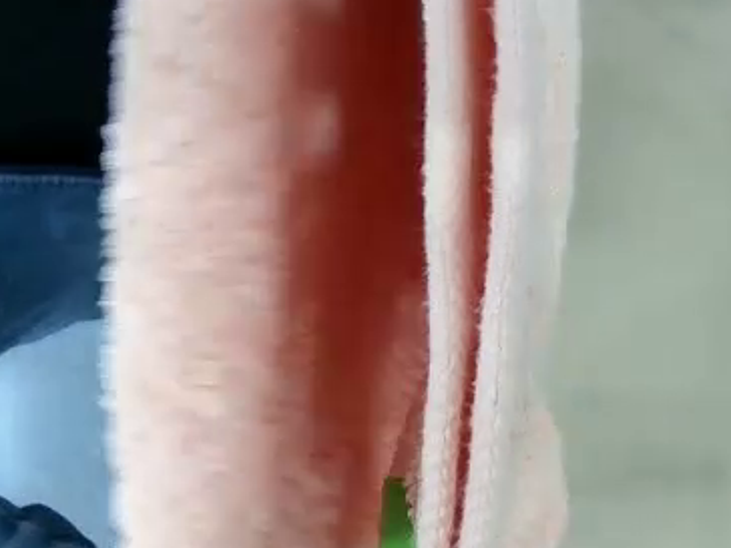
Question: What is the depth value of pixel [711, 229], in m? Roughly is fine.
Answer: 0.48

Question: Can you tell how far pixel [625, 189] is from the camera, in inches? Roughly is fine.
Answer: 20

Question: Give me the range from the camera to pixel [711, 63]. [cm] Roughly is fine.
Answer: 47

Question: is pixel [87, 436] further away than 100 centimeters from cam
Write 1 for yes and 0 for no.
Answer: 1

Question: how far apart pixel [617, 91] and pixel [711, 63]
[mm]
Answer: 73

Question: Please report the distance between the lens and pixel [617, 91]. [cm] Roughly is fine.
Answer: 49

